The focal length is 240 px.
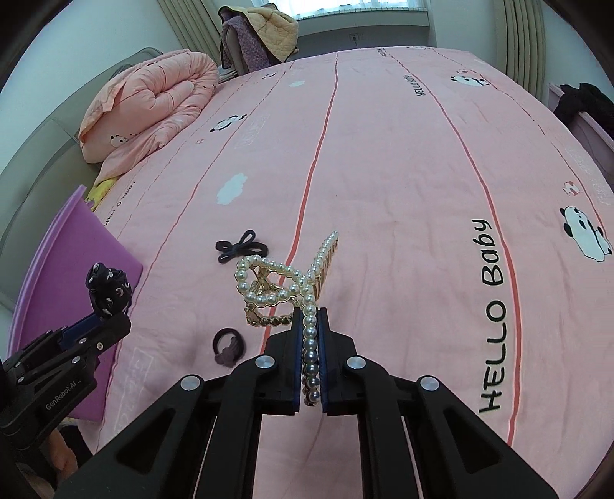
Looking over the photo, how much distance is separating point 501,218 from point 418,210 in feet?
0.354

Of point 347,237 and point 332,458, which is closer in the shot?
point 332,458

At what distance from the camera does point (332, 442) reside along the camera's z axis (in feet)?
0.499

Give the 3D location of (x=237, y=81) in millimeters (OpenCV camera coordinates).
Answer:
(-423, -1075, 1055)

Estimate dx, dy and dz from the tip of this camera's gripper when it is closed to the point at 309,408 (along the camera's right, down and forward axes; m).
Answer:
(-0.001, 0.089, 0.044)

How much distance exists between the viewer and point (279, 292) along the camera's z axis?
0.406 ft

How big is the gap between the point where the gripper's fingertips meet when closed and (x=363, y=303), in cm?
9.4

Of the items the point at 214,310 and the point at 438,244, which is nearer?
the point at 438,244

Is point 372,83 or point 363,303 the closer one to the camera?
point 363,303

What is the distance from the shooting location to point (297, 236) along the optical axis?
0.277 meters

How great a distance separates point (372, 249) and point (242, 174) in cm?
28.1

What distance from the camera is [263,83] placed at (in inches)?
32.46

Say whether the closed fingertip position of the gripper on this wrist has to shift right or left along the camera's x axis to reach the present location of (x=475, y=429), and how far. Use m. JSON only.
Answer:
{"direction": "right", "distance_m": 0.044}

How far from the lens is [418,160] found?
288mm

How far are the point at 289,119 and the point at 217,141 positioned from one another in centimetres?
21.4

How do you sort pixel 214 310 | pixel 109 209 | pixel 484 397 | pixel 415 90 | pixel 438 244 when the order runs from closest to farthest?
pixel 484 397
pixel 438 244
pixel 214 310
pixel 415 90
pixel 109 209

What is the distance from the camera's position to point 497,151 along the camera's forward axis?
0.255 metres

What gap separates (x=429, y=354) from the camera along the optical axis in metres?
0.168

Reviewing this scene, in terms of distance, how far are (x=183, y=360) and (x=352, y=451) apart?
20.2cm

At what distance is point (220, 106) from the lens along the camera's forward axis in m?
0.799

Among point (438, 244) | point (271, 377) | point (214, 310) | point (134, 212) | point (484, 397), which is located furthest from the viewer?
point (134, 212)

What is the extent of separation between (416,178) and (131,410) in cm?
49.3

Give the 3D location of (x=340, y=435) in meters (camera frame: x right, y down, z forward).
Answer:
(0.026, 0.142, 0.154)

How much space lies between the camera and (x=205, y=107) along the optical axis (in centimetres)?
90.4

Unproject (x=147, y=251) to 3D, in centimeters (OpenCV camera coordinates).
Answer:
(-29.8, -1.8, 36.5)

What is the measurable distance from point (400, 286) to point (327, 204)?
14.2cm

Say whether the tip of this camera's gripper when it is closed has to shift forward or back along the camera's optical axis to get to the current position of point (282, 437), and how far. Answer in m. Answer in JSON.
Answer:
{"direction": "forward", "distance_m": 0.033}
